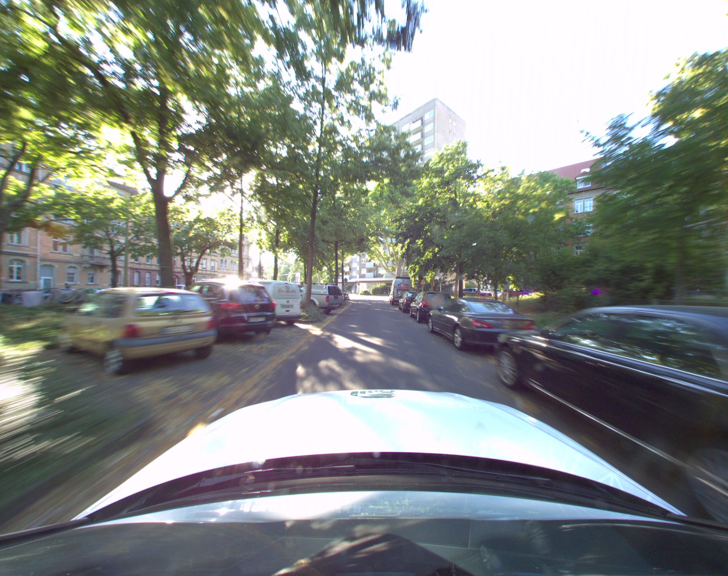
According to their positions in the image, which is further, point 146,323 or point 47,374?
point 146,323

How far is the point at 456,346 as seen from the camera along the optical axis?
22.7ft

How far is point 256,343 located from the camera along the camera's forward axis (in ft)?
24.5

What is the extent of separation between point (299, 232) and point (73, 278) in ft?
112

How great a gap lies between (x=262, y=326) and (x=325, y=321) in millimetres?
5206

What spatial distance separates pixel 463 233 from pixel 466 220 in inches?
37.0

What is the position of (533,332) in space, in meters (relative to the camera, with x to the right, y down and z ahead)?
(2.09, 0.58, 3.48)

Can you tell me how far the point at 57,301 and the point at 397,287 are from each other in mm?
24930

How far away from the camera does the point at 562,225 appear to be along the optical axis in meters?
11.6

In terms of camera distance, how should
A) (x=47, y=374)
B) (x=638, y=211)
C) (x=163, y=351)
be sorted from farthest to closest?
1. (x=638, y=211)
2. (x=163, y=351)
3. (x=47, y=374)

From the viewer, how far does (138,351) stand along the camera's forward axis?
14.8 feet

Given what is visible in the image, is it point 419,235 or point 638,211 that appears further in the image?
point 419,235

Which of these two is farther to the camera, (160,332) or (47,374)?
(160,332)

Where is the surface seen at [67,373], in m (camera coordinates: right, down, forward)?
(-3.77, 1.08, 3.41)

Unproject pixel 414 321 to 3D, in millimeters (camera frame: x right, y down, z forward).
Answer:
(2168, 1626, 12980)

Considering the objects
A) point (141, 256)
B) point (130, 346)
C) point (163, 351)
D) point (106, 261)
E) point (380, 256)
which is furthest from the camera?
point (380, 256)

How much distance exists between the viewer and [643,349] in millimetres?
2393

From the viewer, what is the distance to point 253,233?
16723mm

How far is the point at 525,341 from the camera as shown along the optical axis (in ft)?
12.6

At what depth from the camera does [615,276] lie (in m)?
9.14

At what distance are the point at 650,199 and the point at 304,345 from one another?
8780 millimetres

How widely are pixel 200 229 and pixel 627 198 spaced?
1650 inches

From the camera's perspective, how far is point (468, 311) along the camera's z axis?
6.93 metres
